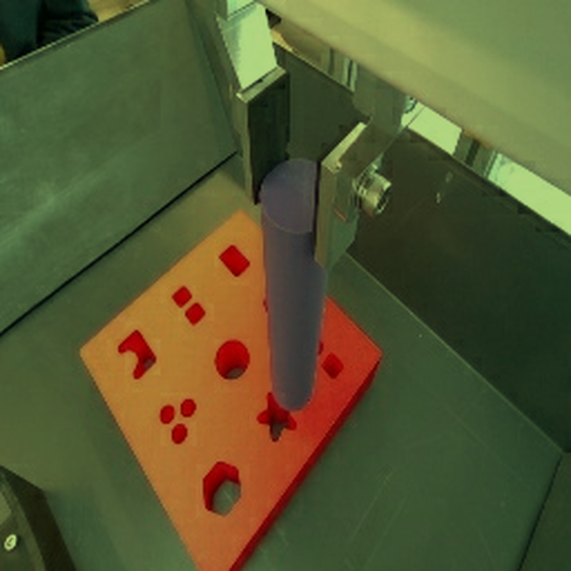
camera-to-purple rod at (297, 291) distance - 16.5 centimetres.
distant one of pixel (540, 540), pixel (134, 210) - Pixel (134, 210).
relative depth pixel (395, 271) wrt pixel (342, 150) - 33.2 centimetres.
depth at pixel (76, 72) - 47.9 centimetres.
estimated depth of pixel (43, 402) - 38.9 centimetres.
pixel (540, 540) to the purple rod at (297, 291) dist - 32.7 centimetres.
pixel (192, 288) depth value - 40.0 centimetres.
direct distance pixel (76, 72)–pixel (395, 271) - 47.9 centimetres.
